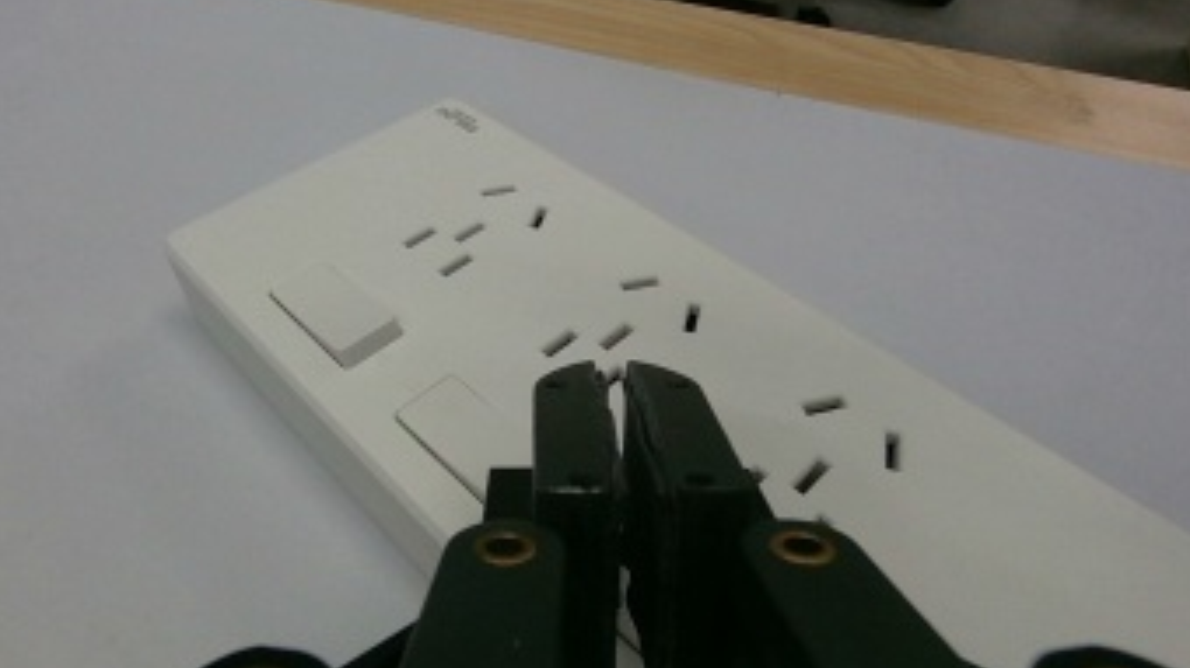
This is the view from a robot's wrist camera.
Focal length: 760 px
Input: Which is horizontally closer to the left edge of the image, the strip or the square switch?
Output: the square switch
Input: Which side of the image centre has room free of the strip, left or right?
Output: left
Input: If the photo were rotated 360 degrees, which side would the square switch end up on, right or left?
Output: left
